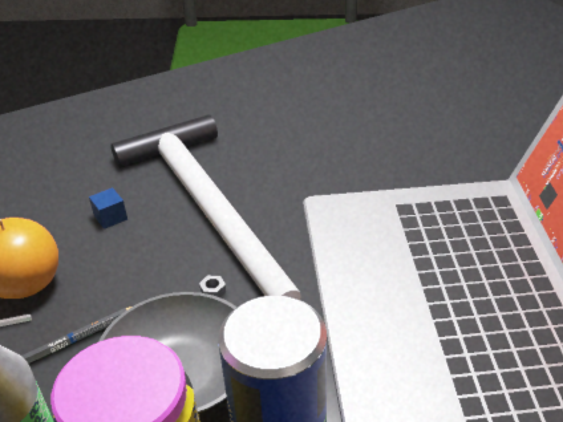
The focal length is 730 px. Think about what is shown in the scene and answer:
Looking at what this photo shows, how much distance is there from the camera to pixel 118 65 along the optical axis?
2.601 metres

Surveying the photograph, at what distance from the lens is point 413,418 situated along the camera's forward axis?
1.696ft

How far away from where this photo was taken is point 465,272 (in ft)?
2.059

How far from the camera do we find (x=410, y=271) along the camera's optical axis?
63.3 centimetres

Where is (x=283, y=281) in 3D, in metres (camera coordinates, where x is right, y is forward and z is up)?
(0.002, 0.611, -0.059)

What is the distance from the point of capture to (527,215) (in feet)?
2.246

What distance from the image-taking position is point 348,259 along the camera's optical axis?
648 mm

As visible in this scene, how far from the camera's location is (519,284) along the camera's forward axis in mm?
614

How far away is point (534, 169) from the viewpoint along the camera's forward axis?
69.0 cm

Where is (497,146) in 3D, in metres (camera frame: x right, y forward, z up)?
(0.237, 0.794, 0.071)

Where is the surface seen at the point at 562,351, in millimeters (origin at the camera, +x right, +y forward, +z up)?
(220, 558, -110)

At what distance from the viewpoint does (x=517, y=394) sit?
52.7cm
